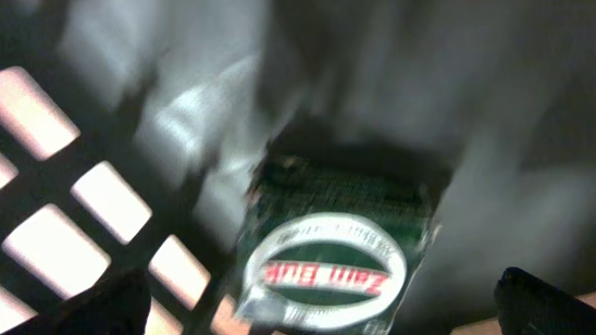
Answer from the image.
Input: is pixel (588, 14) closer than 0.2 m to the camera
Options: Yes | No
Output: Yes
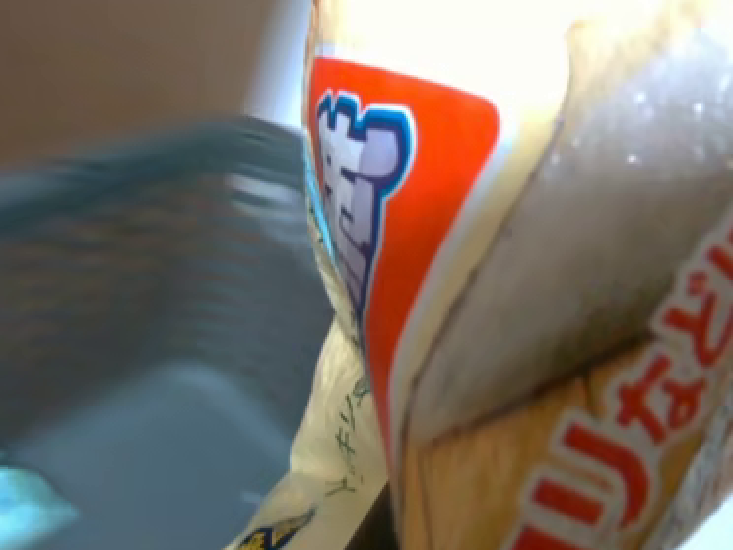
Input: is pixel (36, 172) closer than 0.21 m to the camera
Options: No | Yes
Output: No
